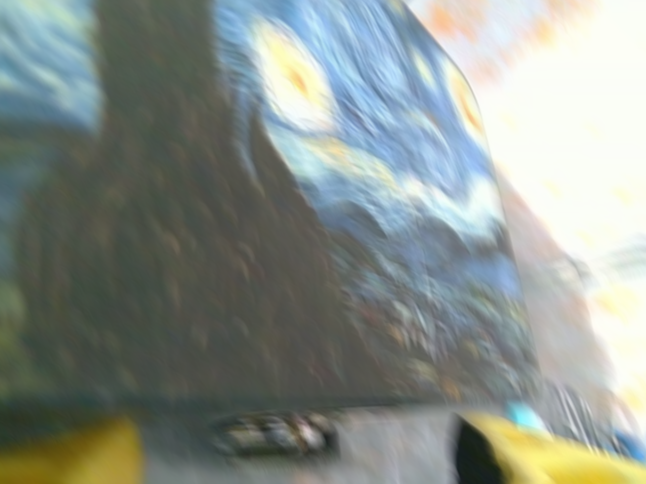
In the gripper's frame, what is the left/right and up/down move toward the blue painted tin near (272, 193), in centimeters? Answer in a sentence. The move is 0.4 cm to the left and 5.3 cm up.
